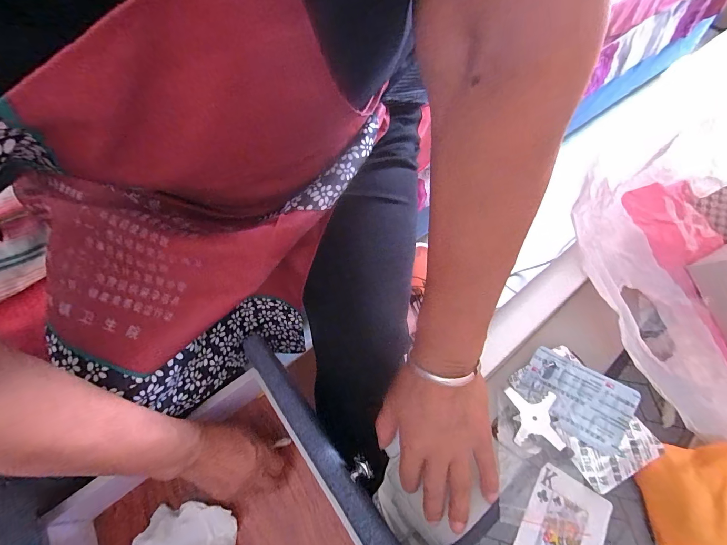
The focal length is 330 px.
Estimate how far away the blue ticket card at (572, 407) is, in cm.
30.0
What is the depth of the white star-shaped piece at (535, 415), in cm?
30.5
